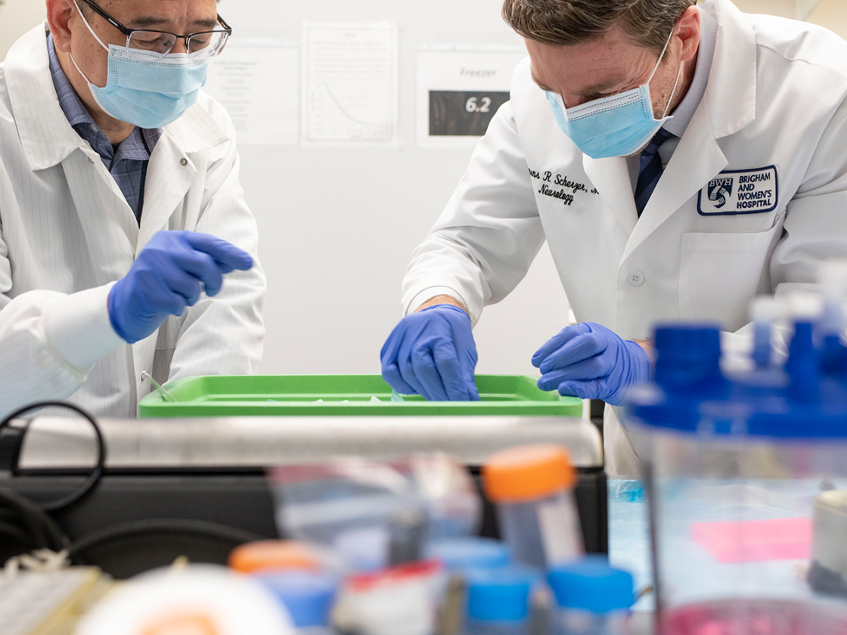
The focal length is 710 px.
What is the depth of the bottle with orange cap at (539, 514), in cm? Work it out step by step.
Edges: (519, 446), (554, 562)
Real size: about 6.6 cm
Size in pixels = sqrt((554 - 519)^2 + (562 - 446)^2) = 121 px
Depth = focal length * real size / size in pixels = 710 * 6.6 / 121 = 38.7 cm
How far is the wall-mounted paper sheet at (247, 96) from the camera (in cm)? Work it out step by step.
Edges: (253, 39), (253, 144)
Real size: about 30.4 cm
Size in pixels = 144 - 39 = 105 px
Depth = focal length * real size / size in pixels = 710 * 30.4 / 105 = 205.6 cm
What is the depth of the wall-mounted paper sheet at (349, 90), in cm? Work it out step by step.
Edges: (349, 23), (349, 143)
Real size: about 35.1 cm
Size in pixels = 143 - 23 = 120 px
Depth = focal length * real size / size in pixels = 710 * 35.1 / 120 = 207.7 cm
